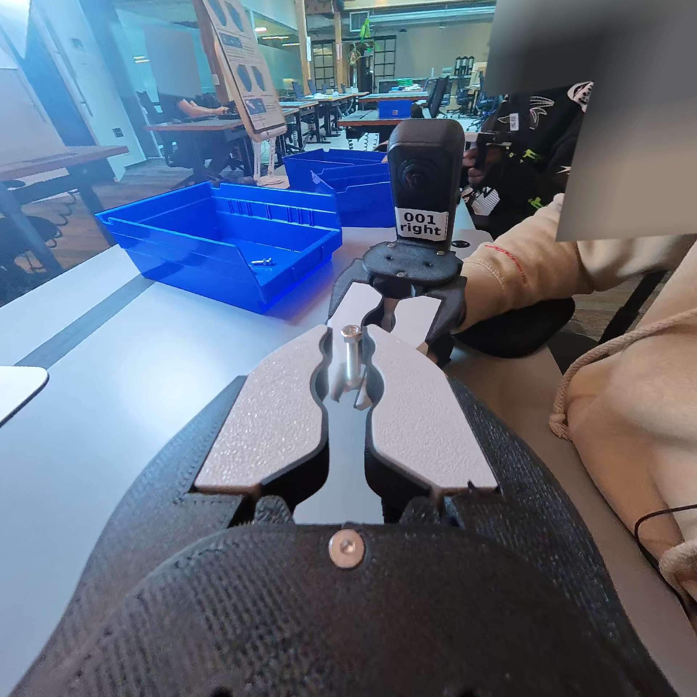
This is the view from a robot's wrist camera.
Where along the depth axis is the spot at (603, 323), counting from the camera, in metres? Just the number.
1.419
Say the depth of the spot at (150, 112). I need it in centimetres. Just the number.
319.9
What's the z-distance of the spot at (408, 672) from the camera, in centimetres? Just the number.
3.8
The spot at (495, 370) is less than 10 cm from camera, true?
Nope.
